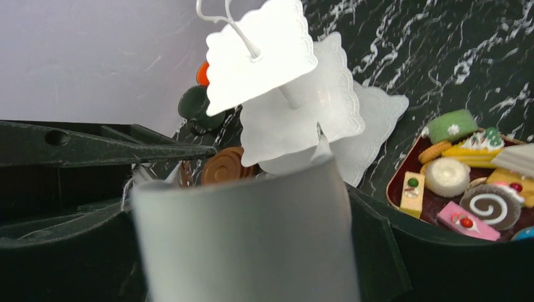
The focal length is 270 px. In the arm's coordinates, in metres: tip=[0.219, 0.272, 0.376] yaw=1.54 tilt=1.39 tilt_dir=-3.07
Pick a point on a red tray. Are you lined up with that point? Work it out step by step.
Red tray: at (434, 202)
Where the gripper would land if it went straight down: (373, 258)
Gap right in the picture ≈ 0.104 m
Gap up in the picture ≈ 0.068 m
Picture right, in the arm's axes = (cos(yaw), sin(yaw)) = (cos(1.54), sin(1.54)) = (0.031, 1.000)
Picture up, in the arm's axes = (-sin(yaw), cos(yaw)) = (-1.000, 0.031)
Move = gap right × picture right + gap up × picture up = 0.104 × (0.031, 1.000) + 0.068 × (-1.000, 0.031) = (-0.065, 0.106) m
Goal = tip + move = (0.219, 0.272) + (-0.065, 0.106) = (0.154, 0.378) m
Distance to move = √((-0.065)² + 0.106²) = 0.124 m
Lined up (within 0.02 m)? 0.124 ≥ 0.02, so no
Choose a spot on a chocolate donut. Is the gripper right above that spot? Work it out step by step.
Chocolate donut: at (492, 201)
Where the gripper would land if it went straight down: (373, 258)
Gap right in the picture ≈ 0.165 m
Gap up in the picture ≈ 0.051 m
Picture right, in the arm's axes = (cos(yaw), sin(yaw)) = (cos(1.54), sin(1.54)) = (0.031, 1.000)
Picture up, in the arm's axes = (-sin(yaw), cos(yaw)) = (-1.000, 0.031)
Move = gap right × picture right + gap up × picture up = 0.165 × (0.031, 1.000) + 0.051 × (-1.000, 0.031) = (-0.046, 0.167) m
Goal = tip + move = (0.219, 0.272) + (-0.046, 0.167) = (0.173, 0.439) m
Distance to move = √((-0.046)² + 0.167²) = 0.173 m
Lined up (within 0.02 m)? 0.173 ≥ 0.02, so no
